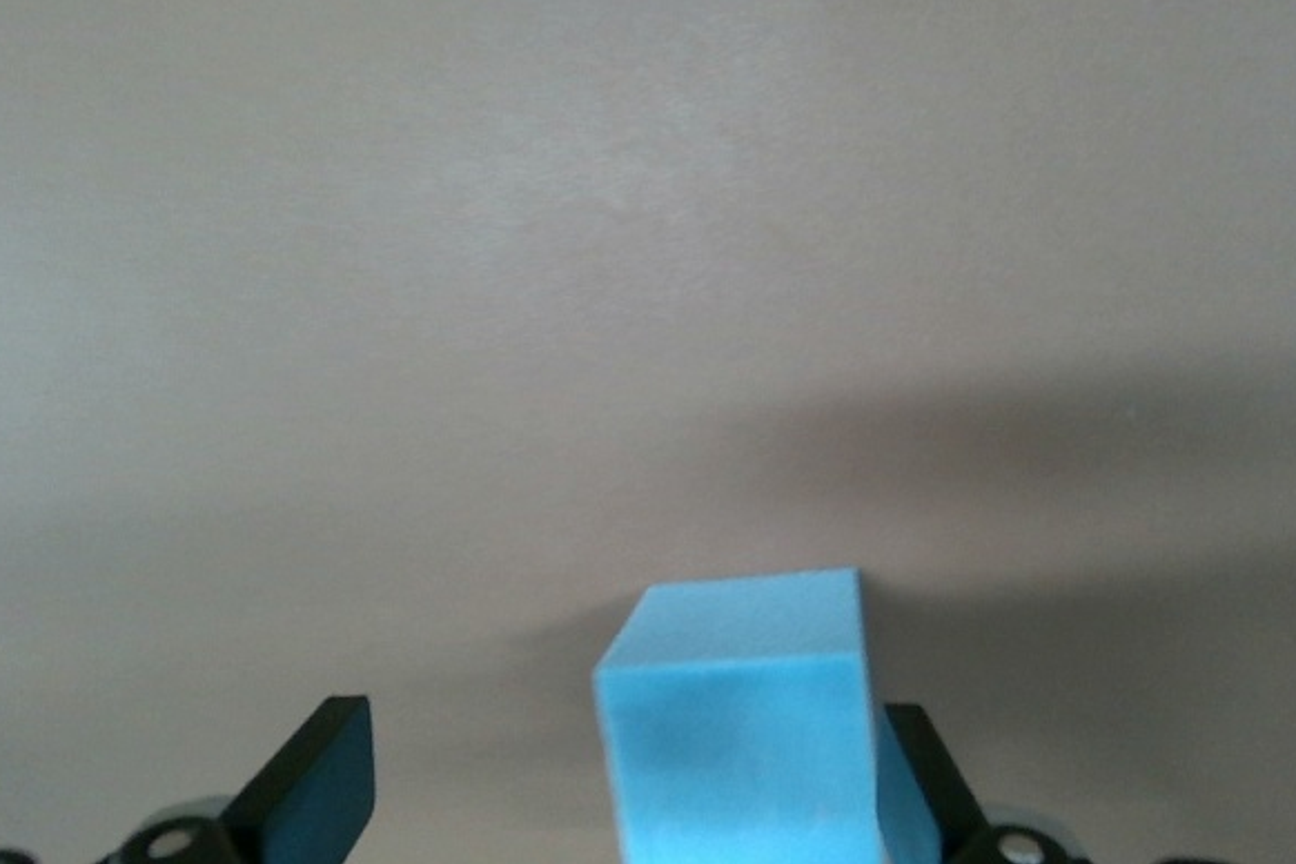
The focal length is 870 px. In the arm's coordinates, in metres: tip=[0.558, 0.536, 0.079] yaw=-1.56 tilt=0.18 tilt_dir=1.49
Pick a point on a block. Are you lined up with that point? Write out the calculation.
Block: pixel (742, 771)
Spot straight below the gripper: (653, 678)
Error right in the picture ≈ 0.019 m
Error up in the picture ≈ -0.019 m
Picture right, in the arm's axes = (cos(yaw), sin(yaw)) = (cos(-1.56), sin(-1.56)) = (0.011, -1.000)
Picture up, in the arm's axes = (-sin(yaw), cos(yaw)) = (1.000, 0.011)
Move = error right × picture right + error up × picture up = 0.019 × (0.011, -1.000) + (-0.019) × (1.000, 0.011) = (-0.019, -0.019) m
New position = tip + move = (0.558, 0.536) + (-0.019, -0.019) = (0.539, 0.517) m
Length of the move = √((-0.019)² + (-0.019)²) = 0.027 m
Lined up (within 0.02 m)? 0.027 ≥ 0.02, so no
